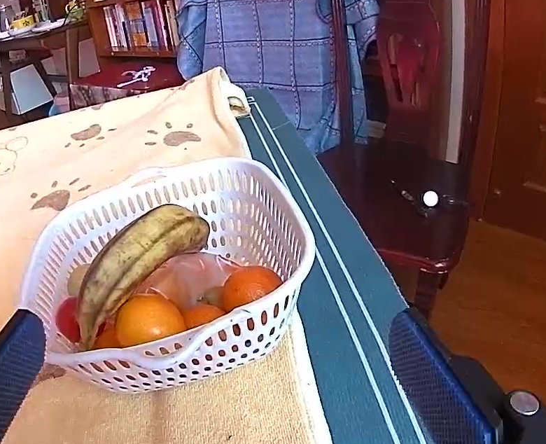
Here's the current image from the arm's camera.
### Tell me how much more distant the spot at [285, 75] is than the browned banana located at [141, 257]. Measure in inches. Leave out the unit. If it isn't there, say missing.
37.3

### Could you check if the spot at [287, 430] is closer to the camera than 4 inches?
No.

